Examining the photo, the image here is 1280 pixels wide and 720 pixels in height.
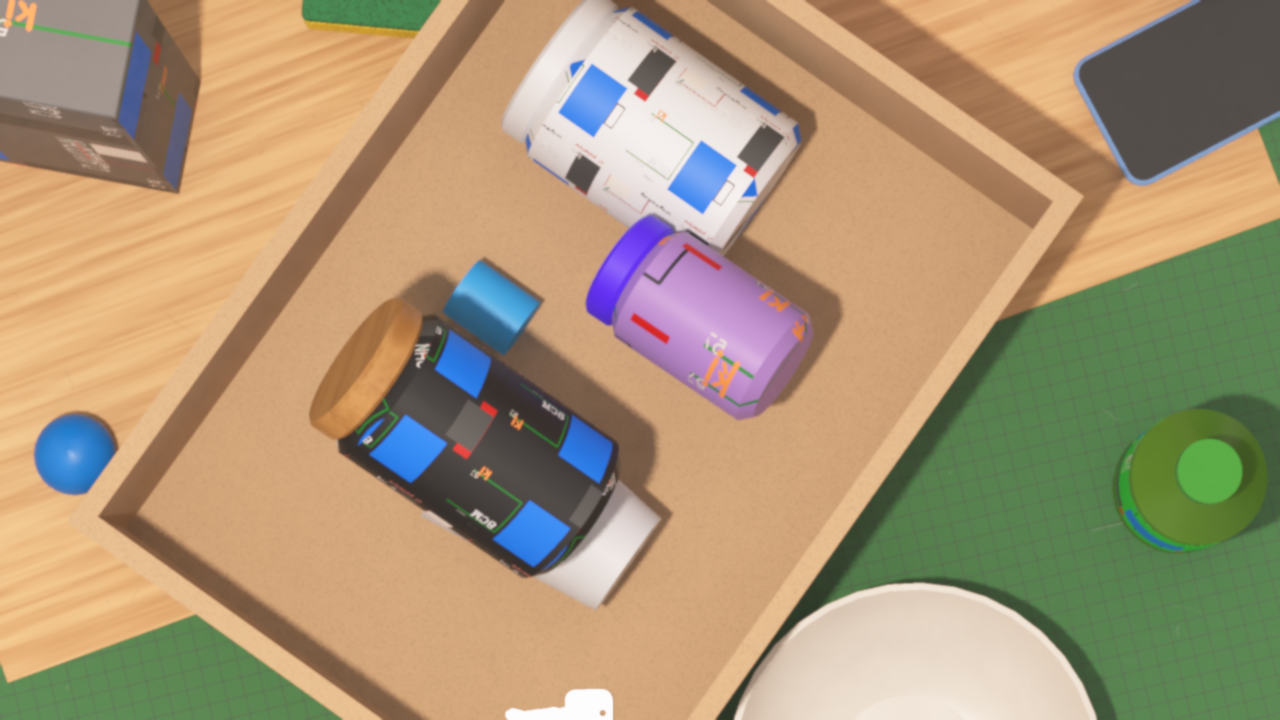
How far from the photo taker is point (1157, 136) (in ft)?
7.667

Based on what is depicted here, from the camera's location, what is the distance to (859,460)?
2329 mm

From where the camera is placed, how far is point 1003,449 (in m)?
2.332

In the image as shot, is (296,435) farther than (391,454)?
Yes

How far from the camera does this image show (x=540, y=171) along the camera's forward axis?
92.19 inches

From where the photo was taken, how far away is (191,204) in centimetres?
234.4

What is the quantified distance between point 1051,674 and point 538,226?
335 millimetres

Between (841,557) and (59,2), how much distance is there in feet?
1.653

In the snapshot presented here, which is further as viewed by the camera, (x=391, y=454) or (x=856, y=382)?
(x=856, y=382)

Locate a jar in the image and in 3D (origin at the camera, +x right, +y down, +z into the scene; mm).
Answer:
(700, 317), at (28, -20, 2218)

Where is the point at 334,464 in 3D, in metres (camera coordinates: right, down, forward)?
(-0.150, 0.051, 2.329)

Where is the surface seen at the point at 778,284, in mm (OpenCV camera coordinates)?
(68, -37, 2336)

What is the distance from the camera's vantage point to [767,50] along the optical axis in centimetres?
234.6

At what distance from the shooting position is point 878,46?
2349mm

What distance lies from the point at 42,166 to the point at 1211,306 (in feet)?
1.905

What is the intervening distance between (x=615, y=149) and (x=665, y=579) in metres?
0.220

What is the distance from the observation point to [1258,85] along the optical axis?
7.673ft
